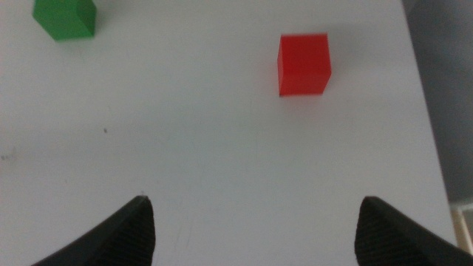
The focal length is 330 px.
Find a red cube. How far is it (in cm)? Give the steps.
Location: (304, 69)
Edges: (303, 35), (305, 94)
Size in pixels = √((305 - 303)² + (94 - 35)²) = 59 px
Actual size ≈ 6.6 cm
Depth = focal length · actual size / size in pixels = 330 · 6.6 / 59 = 36.9 cm
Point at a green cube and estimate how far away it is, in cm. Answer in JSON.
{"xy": [64, 17], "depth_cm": 39.3}
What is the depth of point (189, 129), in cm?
38.3
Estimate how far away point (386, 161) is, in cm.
36.7
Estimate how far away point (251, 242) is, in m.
0.345
